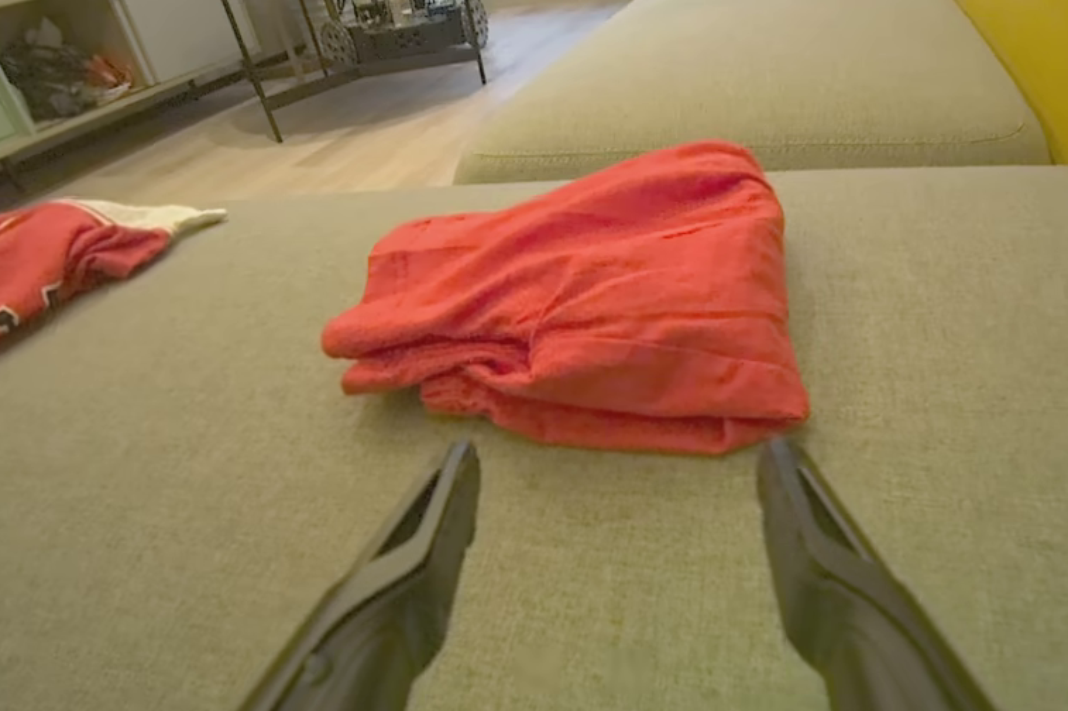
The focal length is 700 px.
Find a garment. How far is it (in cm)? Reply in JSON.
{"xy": [577, 313], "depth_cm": 22.1}
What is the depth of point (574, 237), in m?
0.282
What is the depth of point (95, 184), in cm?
203.8
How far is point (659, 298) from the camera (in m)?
0.224
